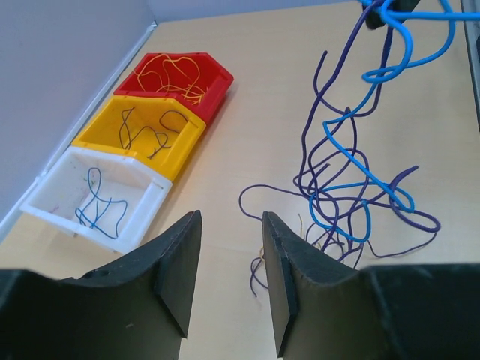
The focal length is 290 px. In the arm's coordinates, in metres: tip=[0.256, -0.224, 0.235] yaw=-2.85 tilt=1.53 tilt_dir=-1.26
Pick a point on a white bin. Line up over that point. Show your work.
White bin: pixel (62, 193)
Spot straight below the gripper: (292, 314)
Gap right in the image ≈ -0.334 m
Gap up in the image ≈ 0.186 m
Image right, in the arm's axes = (cos(yaw), sin(yaw)) = (cos(-2.85), sin(-2.85)) = (-0.958, -0.287)
Image up, in the arm's axes = (-sin(yaw), cos(yaw)) = (0.287, -0.958)
Move = gap right × image right + gap up × image up = -0.334 × (-0.958, -0.287) + 0.186 × (0.287, -0.958) = (0.373, -0.082) m
New position = tip + move = (0.256, -0.224) + (0.373, -0.082) = (0.629, -0.306) m
Length of the move = √(0.373² + (-0.082)²) = 0.382 m
Lined up to begin with (within 0.02 m)? 0.382 ≥ 0.02, so no
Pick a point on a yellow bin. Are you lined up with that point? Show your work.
Yellow bin: pixel (155, 131)
Spot straight below the gripper: (292, 314)
Gap right in the image ≈ -0.217 m
Gap up in the image ≈ 0.326 m
Image right, in the arm's axes = (cos(yaw), sin(yaw)) = (cos(-2.85), sin(-2.85)) = (-0.958, -0.287)
Image up, in the arm's axes = (-sin(yaw), cos(yaw)) = (0.287, -0.958)
Move = gap right × image right + gap up × image up = -0.217 × (-0.958, -0.287) + 0.326 × (0.287, -0.958) = (0.301, -0.250) m
New position = tip + move = (0.256, -0.224) + (0.301, -0.250) = (0.557, -0.474) m
Length of the move = √(0.301² + (-0.250)²) = 0.391 m
Lined up (within 0.02 m)? 0.391 ≥ 0.02, so no
